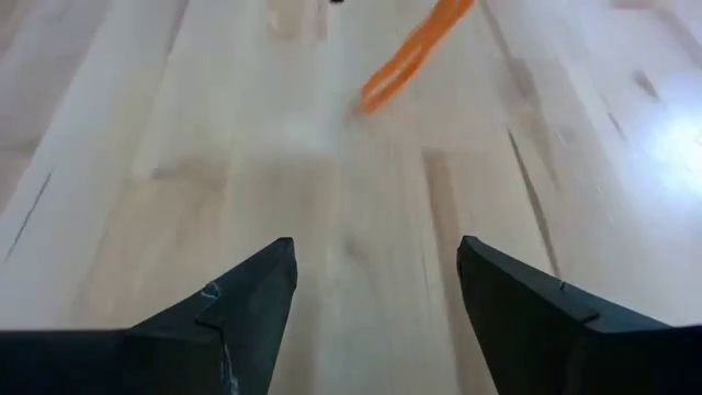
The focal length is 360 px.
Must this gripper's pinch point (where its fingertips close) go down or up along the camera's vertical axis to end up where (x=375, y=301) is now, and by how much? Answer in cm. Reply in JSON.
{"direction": "down", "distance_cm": 2.0}

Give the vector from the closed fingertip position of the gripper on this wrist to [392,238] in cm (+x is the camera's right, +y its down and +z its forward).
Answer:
(0.7, -0.1, 3.4)

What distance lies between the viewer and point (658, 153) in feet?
0.555

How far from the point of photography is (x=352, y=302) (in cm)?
13.0

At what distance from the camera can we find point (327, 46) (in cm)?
20.4

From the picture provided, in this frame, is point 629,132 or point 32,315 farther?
point 629,132

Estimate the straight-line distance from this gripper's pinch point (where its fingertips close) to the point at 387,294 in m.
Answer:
0.029

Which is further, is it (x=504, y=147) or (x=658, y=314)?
(x=504, y=147)

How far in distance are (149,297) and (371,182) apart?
9.7 centimetres

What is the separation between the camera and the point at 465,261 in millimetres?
99

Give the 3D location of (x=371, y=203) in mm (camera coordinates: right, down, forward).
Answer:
(10, 3, 151)

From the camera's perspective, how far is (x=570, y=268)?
0.138 meters

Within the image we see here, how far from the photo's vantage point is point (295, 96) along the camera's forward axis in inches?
7.22

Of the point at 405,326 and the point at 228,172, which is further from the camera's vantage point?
the point at 228,172

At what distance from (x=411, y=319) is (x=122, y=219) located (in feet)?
0.397

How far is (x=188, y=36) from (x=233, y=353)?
0.202 metres

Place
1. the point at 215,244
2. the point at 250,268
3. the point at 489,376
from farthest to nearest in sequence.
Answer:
the point at 215,244 → the point at 489,376 → the point at 250,268

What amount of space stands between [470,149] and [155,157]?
5.71 inches

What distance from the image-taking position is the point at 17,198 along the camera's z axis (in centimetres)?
14.8

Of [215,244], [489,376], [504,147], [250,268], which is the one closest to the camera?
[250,268]

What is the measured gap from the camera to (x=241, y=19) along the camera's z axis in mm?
216

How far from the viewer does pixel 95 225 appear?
0.470 feet

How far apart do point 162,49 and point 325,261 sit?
0.515 feet

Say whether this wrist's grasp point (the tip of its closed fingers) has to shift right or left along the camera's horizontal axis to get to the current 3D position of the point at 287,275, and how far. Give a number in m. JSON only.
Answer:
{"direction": "left", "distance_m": 0.027}

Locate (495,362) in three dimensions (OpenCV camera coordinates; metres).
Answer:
(0.035, 0.040, 0.085)

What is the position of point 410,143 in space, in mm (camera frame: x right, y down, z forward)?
(29, -25, 169)
